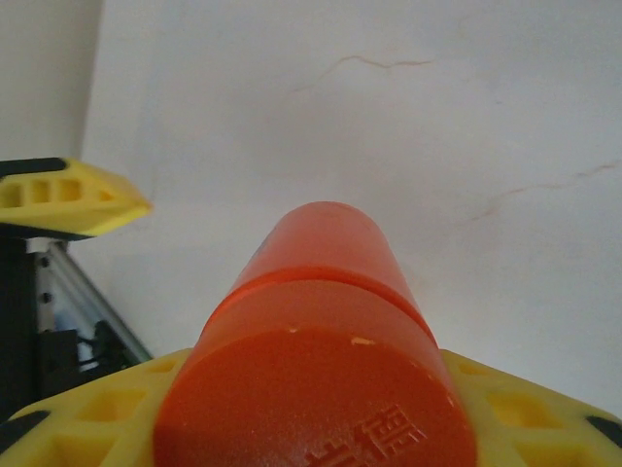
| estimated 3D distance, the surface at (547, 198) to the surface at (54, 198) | 253 millimetres |
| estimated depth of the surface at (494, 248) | 239 millimetres |
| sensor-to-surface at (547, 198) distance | 220 millimetres |
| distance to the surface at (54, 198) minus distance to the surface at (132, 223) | -342 millimetres |
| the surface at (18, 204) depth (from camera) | 156 millimetres |
